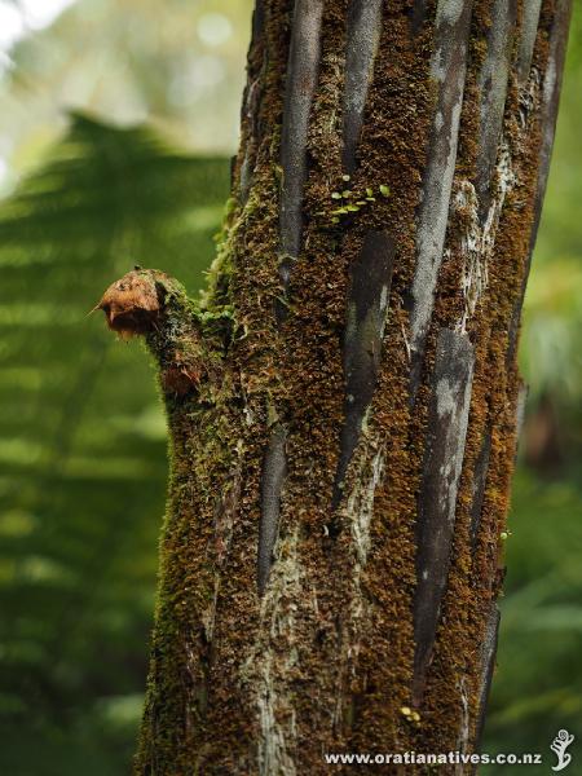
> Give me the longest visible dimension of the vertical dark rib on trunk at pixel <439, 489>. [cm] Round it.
It measures roughly 20 centimeters.
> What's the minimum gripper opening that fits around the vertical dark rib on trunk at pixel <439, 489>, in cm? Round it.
Roughly 2 centimeters.
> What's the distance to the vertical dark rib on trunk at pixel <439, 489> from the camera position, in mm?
It's roughly 673 millimeters from the lens.
